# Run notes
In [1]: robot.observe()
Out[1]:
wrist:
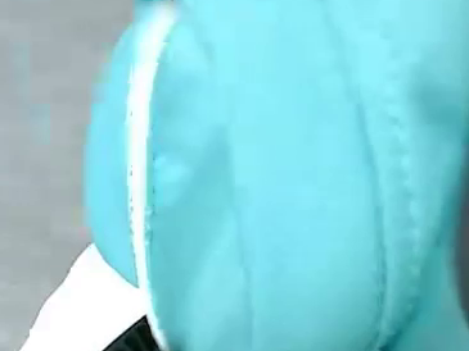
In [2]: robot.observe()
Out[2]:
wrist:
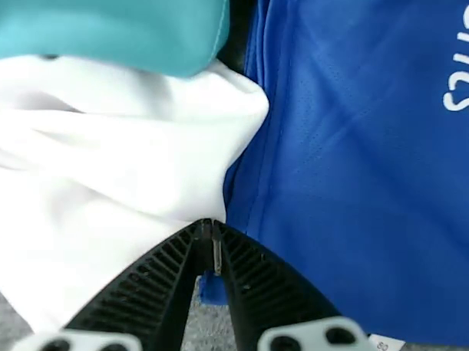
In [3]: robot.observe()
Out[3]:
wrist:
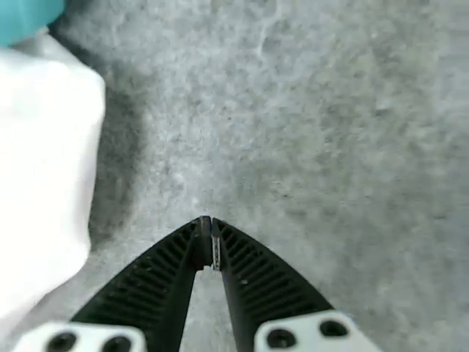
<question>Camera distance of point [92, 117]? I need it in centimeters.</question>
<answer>Measured from the camera, point [92, 117] is 11.4 centimetres away.</answer>
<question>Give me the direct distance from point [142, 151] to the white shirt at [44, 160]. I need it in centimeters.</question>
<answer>Point [142, 151] and the white shirt at [44, 160] sit about 3.6 centimetres from each other.</answer>
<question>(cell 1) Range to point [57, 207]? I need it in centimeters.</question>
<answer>The distance from the camera to point [57, 207] comes out to 16.2 centimetres.</answer>
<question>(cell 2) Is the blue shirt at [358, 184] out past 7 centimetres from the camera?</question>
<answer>Yes</answer>
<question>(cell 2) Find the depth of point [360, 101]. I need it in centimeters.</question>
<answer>From the look of it, point [360, 101] is 13.7 centimetres from the camera.</answer>
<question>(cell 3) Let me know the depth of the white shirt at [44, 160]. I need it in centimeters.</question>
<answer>The white shirt at [44, 160] is at a depth of 11.1 centimetres.</answer>
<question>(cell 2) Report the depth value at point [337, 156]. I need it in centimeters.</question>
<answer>Seen from the camera, point [337, 156] lies at a depth of 14.0 centimetres.</answer>
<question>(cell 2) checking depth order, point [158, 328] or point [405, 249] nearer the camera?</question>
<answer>Point [158, 328] and point [405, 249] differ in depth, and the closer of them is point [158, 328].</answer>
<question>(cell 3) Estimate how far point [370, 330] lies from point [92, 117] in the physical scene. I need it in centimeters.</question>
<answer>The straight-line distance between point [92, 117] and point [370, 330] is 15.3 centimetres.</answer>
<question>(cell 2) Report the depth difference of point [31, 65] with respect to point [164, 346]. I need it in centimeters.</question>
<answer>Relative to point [164, 346], point [31, 65] is further back by 4.1 centimetres.</answer>
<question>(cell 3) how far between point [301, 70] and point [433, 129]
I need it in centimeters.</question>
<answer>The distance separating point [301, 70] and point [433, 129] is roughly 6.1 centimetres.</answer>
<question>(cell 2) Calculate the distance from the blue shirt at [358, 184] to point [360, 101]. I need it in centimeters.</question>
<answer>The real-world distance between the blue shirt at [358, 184] and point [360, 101] is approximately 3.3 centimetres.</answer>
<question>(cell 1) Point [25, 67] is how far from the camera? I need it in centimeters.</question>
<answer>The distance between the lens and point [25, 67] is 16.3 centimetres.</answer>
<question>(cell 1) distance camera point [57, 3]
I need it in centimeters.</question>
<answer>The depth of point [57, 3] is 16.5 centimetres.</answer>
